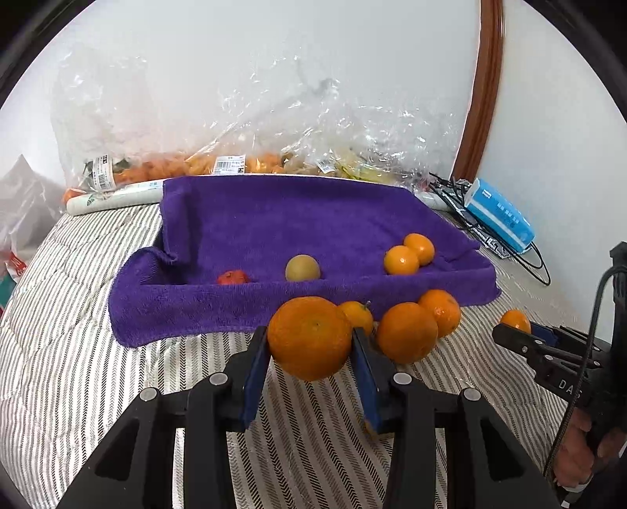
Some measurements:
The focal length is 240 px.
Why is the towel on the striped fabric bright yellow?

It isn't yellow; it's purple.

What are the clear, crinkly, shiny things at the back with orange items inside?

They are clear plastic bags with fruit in them.

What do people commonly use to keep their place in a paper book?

A bookmark

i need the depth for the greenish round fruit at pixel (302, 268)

roughly 18.3 cm

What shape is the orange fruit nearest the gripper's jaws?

Round, like a ball

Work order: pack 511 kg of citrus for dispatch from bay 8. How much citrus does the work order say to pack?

511 kg

